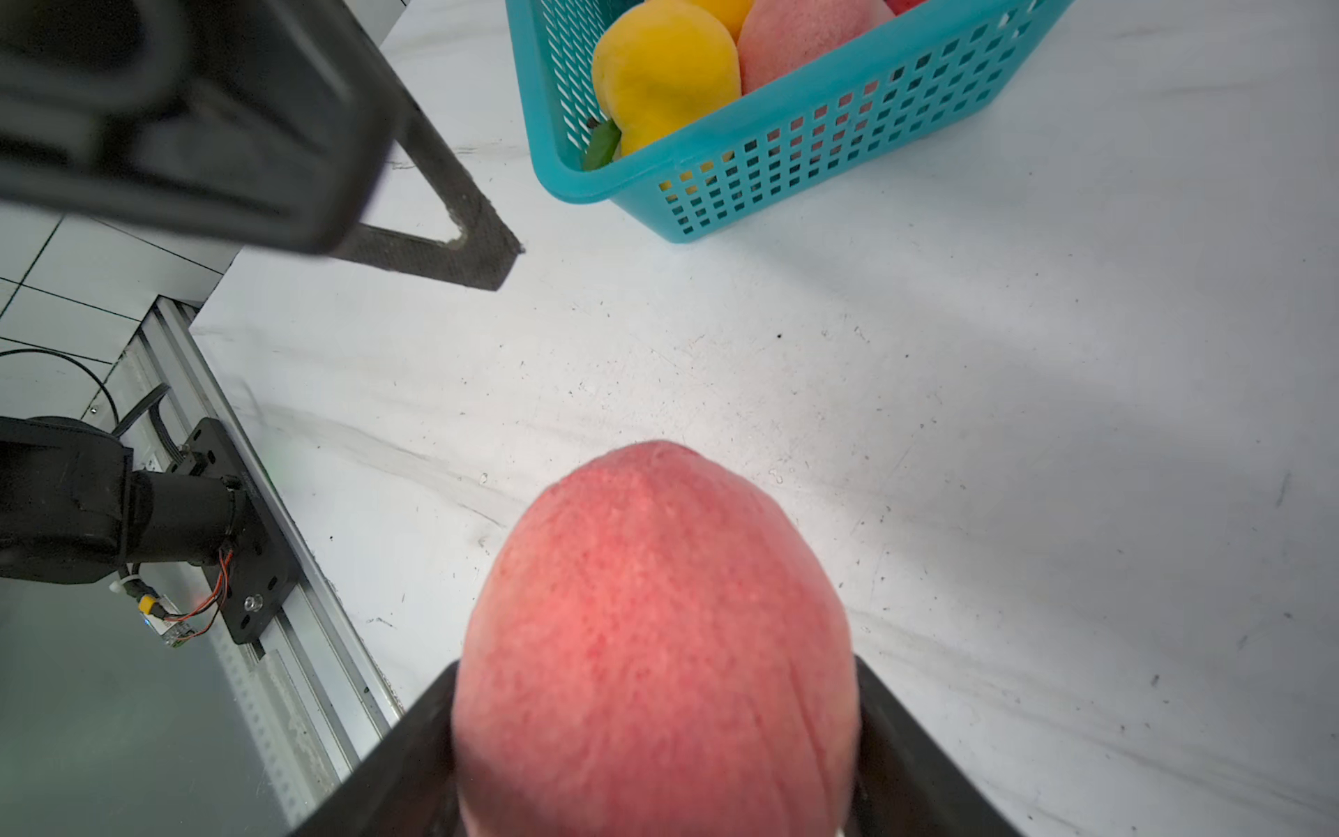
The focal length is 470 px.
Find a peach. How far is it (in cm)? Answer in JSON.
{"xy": [657, 707], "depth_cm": 5.7}
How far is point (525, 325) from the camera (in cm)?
33.1
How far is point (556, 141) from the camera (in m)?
0.216
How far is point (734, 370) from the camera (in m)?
0.270
